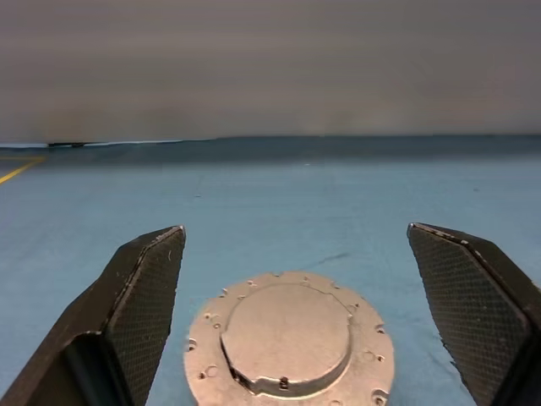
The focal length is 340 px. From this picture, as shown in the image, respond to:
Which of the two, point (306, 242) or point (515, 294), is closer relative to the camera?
point (515, 294)

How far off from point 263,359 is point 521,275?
98 mm

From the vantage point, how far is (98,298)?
63mm

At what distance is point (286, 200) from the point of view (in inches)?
17.22

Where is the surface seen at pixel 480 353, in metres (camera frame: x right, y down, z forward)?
(0.045, 0.032, 0.071)

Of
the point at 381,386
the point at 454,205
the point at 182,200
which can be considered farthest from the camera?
the point at 182,200

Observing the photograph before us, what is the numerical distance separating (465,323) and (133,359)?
0.240 feet

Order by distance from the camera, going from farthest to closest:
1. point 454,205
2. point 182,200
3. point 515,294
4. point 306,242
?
point 182,200, point 454,205, point 306,242, point 515,294

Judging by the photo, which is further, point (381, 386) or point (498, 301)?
point (381, 386)

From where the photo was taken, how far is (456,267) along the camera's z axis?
7.9 cm

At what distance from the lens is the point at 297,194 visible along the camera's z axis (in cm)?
45.0

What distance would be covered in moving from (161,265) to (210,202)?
362 millimetres

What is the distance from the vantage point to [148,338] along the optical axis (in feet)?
0.243

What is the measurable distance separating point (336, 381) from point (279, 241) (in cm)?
23.0

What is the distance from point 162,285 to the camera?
8.5cm

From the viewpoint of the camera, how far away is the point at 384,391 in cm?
13.0

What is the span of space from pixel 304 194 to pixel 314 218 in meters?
0.062

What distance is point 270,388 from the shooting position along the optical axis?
0.419ft

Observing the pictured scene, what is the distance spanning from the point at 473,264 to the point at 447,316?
0.019 metres

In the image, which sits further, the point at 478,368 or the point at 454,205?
the point at 454,205

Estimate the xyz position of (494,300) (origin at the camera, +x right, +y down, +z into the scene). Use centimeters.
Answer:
(4.5, 1.9, 6.6)

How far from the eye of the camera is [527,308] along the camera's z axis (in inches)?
2.36

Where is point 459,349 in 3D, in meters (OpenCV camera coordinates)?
(0.045, 0.034, 0.079)
